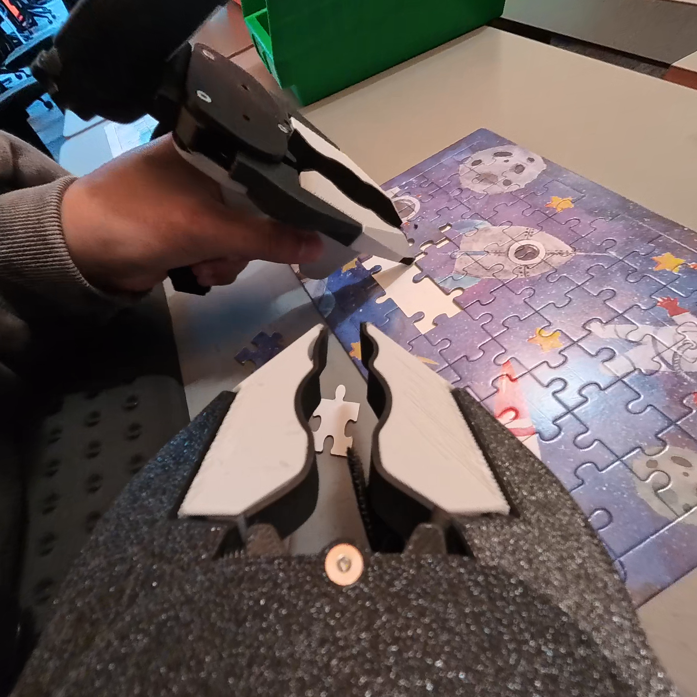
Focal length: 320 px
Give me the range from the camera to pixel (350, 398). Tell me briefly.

Somewhere near 193 millimeters.

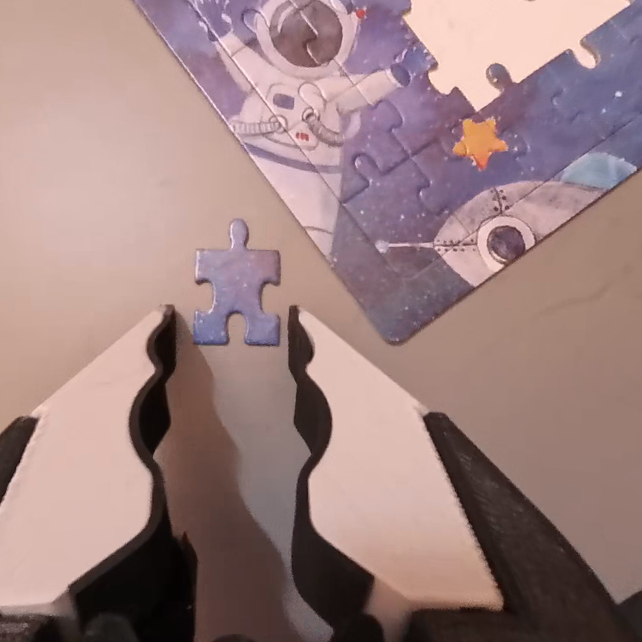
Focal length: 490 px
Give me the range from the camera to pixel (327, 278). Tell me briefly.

Somewhere near 160 millimeters.

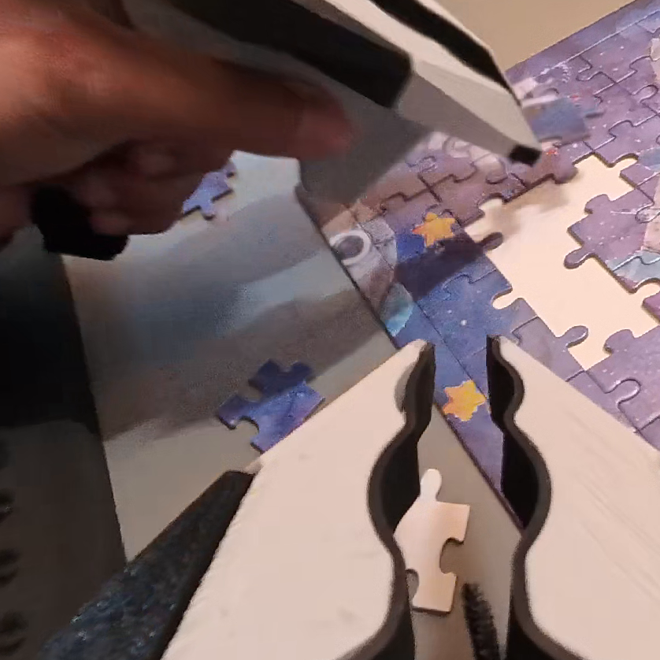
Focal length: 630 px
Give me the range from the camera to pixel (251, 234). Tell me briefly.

Somewhere near 287 millimeters.

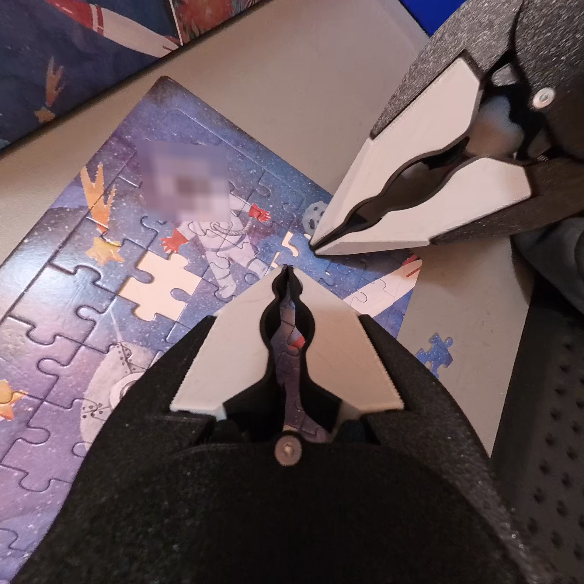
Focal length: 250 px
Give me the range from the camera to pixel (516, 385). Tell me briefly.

Somewhere near 216 millimeters.

